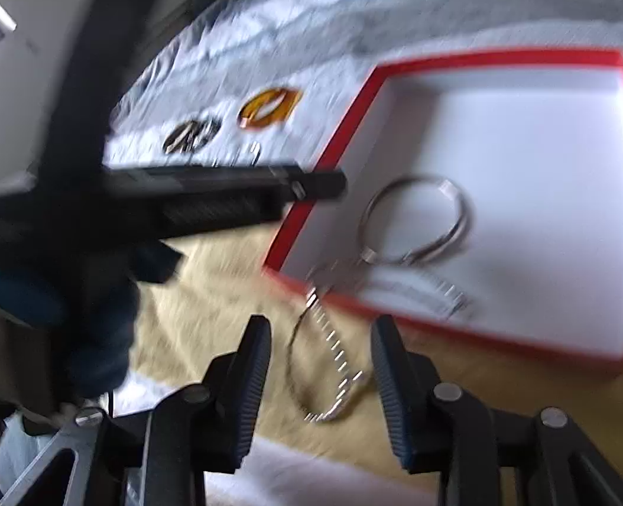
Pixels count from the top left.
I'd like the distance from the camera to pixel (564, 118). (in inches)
about 7.6 in

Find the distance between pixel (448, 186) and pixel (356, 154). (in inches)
about 3.1 in

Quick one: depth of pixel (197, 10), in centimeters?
about 164.0 cm

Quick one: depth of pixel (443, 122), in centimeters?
about 25.2 cm

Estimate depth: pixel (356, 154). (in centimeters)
about 26.8 cm

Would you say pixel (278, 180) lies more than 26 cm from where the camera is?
no

